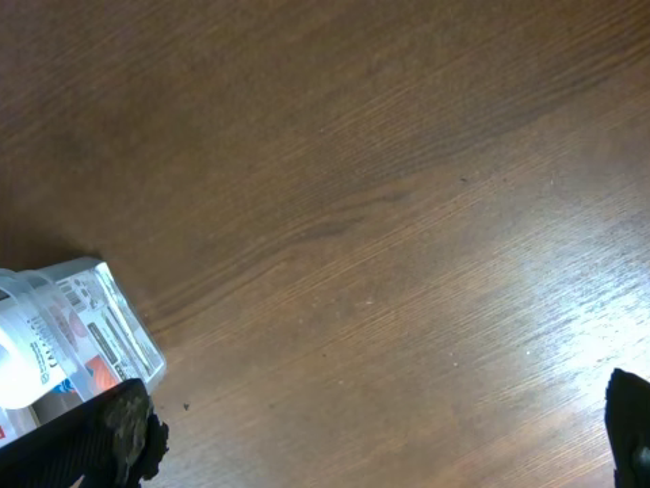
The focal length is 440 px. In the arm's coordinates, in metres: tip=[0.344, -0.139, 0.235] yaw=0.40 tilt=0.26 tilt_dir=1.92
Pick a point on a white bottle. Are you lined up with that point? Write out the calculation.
White bottle: pixel (2, 368)
Where the gripper would land: (357, 235)
Error right in the image ≈ -0.200 m
Error up in the image ≈ -0.060 m
Image right, in the arm's axes = (cos(yaw), sin(yaw)) = (cos(0.40), sin(0.40)) = (0.921, 0.389)
Image up, in the arm's axes = (-sin(yaw), cos(yaw)) = (-0.389, 0.921)
Move = error right × image right + error up × image up = -0.200 × (0.921, 0.389) + (-0.060) × (-0.389, 0.921) = (-0.161, -0.133) m
Goal = tip + move = (0.344, -0.139) + (-0.161, -0.133) = (0.183, -0.272) m
Distance to move = √((-0.161)² + (-0.133)²) = 0.209 m
Lined up (within 0.02 m)? 0.209 ≥ 0.02, so no
